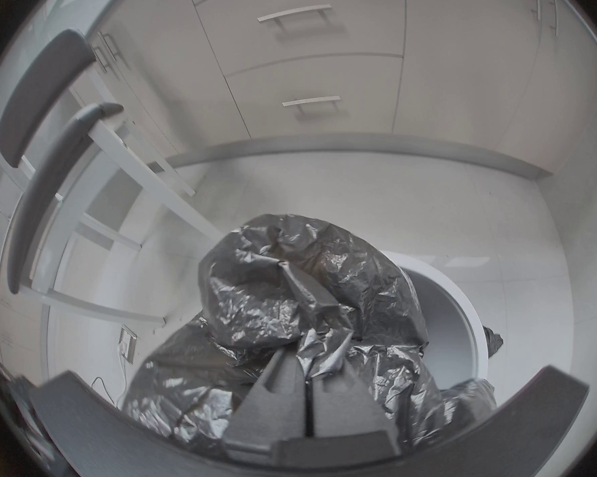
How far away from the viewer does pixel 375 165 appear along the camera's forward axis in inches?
20.40

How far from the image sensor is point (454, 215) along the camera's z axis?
38.6cm

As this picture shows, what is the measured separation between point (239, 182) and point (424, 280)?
631 millimetres

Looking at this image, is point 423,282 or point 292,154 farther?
point 292,154

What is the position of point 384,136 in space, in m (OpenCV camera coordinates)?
(0.278, -0.333, 0.477)

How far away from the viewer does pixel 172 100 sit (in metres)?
0.398

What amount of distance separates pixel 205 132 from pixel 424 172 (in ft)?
2.527

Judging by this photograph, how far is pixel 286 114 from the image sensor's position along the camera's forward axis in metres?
0.440

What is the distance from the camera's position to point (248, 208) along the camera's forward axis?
1.788 feet

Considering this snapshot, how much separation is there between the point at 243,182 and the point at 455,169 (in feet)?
2.521

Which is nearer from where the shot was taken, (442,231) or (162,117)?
(442,231)

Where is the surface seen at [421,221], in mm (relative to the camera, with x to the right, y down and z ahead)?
(327, -43, 403)

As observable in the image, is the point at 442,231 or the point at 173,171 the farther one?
the point at 173,171

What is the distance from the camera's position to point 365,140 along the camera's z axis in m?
0.515

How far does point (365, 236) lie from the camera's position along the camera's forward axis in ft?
1.382

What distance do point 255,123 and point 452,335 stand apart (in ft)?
2.140

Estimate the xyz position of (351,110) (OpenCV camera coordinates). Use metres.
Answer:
(0.139, -0.345, 0.391)

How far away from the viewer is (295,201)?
0.517m

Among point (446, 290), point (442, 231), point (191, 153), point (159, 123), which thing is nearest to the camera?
point (446, 290)

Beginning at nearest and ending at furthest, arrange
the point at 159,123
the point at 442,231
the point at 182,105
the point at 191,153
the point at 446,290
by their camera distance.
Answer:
the point at 446,290 → the point at 442,231 → the point at 182,105 → the point at 159,123 → the point at 191,153

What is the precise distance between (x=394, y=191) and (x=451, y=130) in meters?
0.259

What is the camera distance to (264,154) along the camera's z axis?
66.1cm

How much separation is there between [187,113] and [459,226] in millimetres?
913
